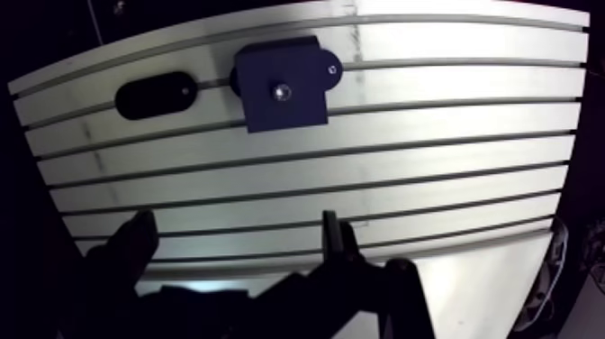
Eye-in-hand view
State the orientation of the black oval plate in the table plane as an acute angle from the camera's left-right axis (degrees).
5
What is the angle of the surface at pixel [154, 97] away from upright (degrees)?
84
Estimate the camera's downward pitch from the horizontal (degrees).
62
